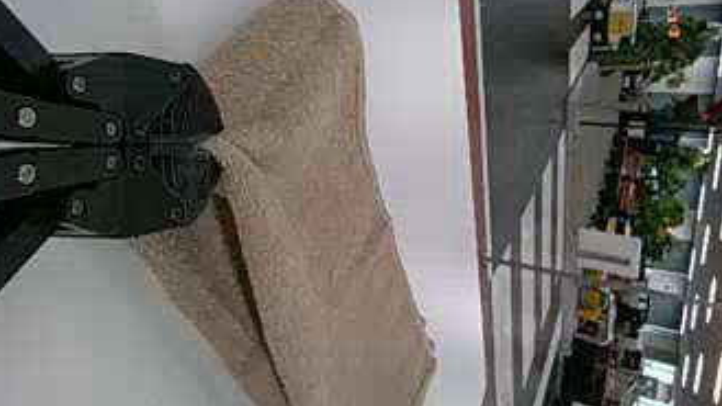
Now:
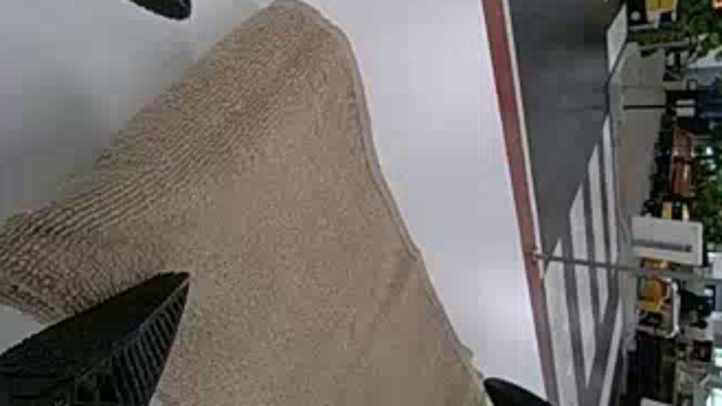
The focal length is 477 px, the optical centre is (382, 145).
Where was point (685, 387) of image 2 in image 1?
[614, 393]
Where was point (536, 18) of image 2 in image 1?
[505, 29]
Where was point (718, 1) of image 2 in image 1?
[673, 31]
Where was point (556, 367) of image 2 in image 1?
[496, 366]
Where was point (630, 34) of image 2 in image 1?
[592, 53]
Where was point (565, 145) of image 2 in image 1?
[521, 155]
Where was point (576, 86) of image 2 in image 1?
[536, 99]
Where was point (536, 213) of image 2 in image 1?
[489, 218]
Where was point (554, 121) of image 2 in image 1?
[513, 130]
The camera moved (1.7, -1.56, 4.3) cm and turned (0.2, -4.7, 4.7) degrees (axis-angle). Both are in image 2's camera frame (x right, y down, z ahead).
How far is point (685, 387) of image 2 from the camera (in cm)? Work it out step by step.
In image 1: (614, 393)
Lens distortion: small
With the camera's turn undone = (614, 393) rotated by (-0.2, 4.7, -4.7) degrees = (686, 384)
Parallax in y = 384 − 387 = -3 px, too small to triangulate
Estimated depth ≈ 813.0 cm
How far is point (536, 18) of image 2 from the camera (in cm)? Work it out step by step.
In image 1: (505, 29)
Lens distortion: small
With the camera's turn undone = (505, 29) rotated by (-0.2, 4.7, -4.7) degrees = (537, 16)
Parallax in y = 16 − 18 = -2 px, too small to triangulate
Estimated depth ≈ 353.2 cm
